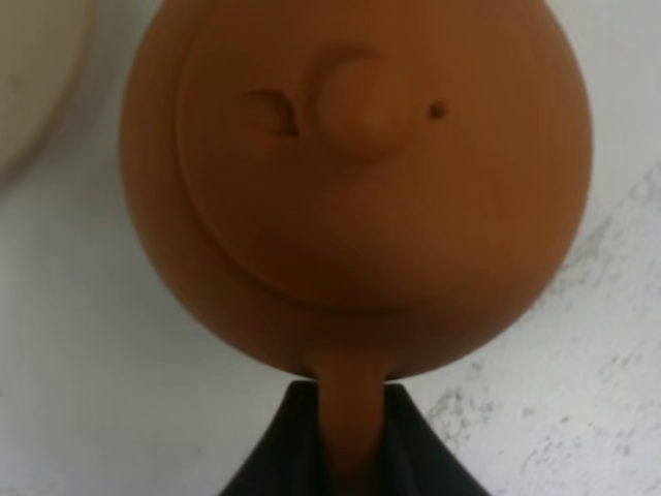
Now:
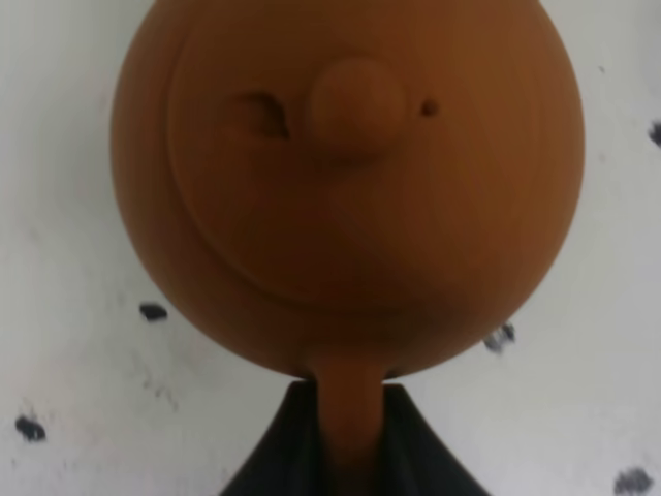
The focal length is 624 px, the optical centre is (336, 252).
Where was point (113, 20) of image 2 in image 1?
out of view
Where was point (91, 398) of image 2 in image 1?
out of view
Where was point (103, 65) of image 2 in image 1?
out of view
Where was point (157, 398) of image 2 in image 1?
out of view
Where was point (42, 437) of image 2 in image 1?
out of view
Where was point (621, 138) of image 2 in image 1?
out of view
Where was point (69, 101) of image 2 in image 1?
out of view
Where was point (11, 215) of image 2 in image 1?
out of view
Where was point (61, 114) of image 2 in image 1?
out of view
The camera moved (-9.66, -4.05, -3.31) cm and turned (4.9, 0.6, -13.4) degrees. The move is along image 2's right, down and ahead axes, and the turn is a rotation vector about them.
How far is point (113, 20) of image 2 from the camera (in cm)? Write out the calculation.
Same point in image 1: out of view, so can't triangulate
Depth ≈ 20.9 cm
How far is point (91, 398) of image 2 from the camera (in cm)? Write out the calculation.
Same point in image 1: out of view, so can't triangulate
Depth ≈ 21.2 cm
